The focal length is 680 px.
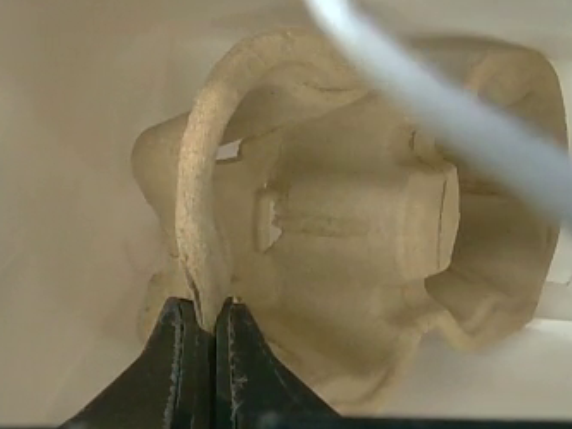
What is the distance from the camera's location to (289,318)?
0.204 m

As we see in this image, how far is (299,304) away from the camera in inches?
8.05

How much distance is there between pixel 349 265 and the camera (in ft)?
0.666

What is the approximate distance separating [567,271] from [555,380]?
5.4cm

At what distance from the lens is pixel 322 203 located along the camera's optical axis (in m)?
0.201

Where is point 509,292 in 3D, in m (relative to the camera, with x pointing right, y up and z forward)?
(0.086, -0.030, 0.268)

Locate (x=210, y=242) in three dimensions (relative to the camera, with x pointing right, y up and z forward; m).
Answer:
(-0.016, -0.006, 0.139)

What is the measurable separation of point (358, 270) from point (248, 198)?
4.0 centimetres

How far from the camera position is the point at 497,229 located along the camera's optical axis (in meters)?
0.270

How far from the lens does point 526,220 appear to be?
0.270 m

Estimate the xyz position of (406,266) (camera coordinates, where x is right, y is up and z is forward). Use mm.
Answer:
(35, -16, 204)

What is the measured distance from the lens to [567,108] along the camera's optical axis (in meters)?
0.330

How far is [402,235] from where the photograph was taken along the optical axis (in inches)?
7.92

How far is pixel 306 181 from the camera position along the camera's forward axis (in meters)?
0.201
